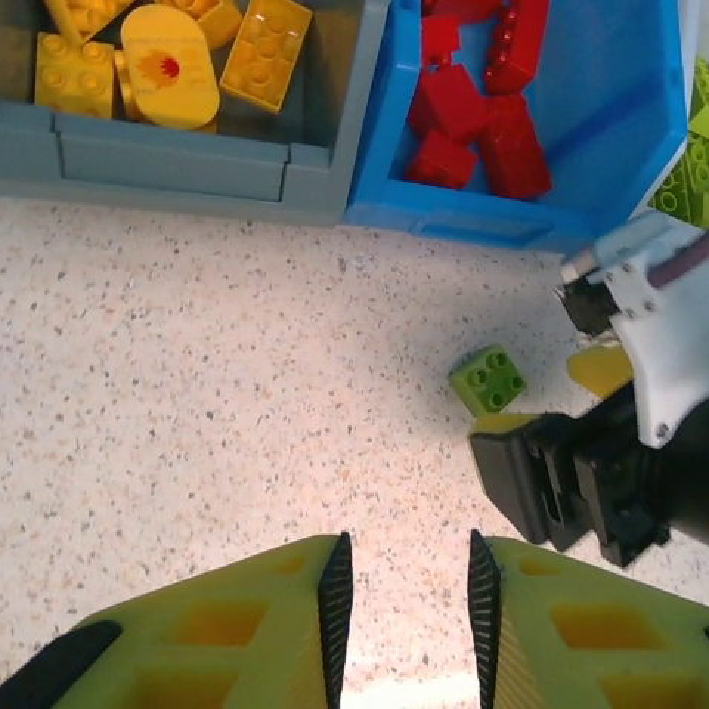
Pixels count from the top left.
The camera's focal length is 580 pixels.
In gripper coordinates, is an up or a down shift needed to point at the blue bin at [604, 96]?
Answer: For pointing at the blue bin at [604, 96], the required vertical shift in the gripper's own frame is up.
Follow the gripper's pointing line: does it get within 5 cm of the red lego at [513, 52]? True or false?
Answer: false
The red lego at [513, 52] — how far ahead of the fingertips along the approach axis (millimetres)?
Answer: Approximately 326 mm.
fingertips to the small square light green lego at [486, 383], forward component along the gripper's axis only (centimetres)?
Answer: About 21.4 cm, forward only.
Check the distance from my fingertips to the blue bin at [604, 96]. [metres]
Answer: Close to 0.310 m.
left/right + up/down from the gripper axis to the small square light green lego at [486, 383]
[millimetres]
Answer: The sideways and vertical offset from the gripper's axis to the small square light green lego at [486, 383] is 42 mm to the right and 89 mm down.
